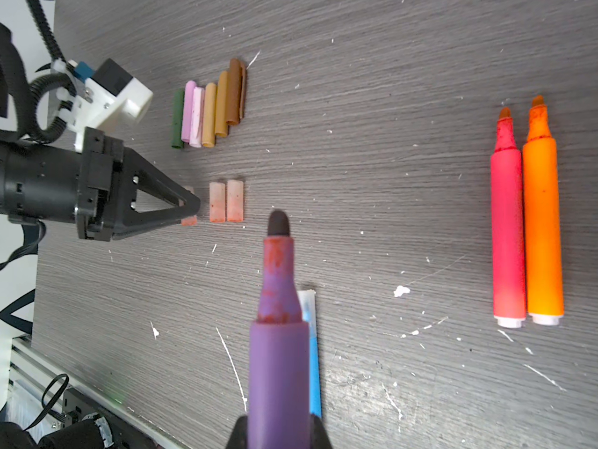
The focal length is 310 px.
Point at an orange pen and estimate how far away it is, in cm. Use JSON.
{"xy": [538, 153], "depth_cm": 17.6}
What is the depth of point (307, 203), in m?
0.272
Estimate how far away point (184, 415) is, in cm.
35.0
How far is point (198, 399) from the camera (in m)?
0.339
